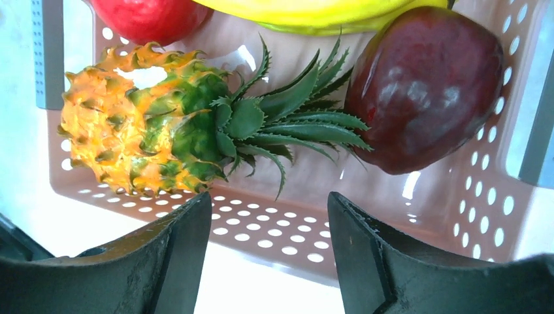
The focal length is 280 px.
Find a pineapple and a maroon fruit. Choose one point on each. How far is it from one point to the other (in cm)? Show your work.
Pineapple: at (158, 137), depth ≈ 15.2 cm
Maroon fruit: at (426, 85), depth ≈ 12.6 cm
Offset in the image plane ≈ 13.3 cm
Depth offset = 15.2 − 12.6 = 2.6 cm
Straight-line distance = √(offset in the image plane² + depth offset²) = √(13.3² + 2.6²) = 13.6 cm
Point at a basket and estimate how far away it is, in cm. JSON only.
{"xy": [272, 229], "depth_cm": 19.0}
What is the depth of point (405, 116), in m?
0.13
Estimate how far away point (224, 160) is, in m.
0.18
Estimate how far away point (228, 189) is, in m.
0.24
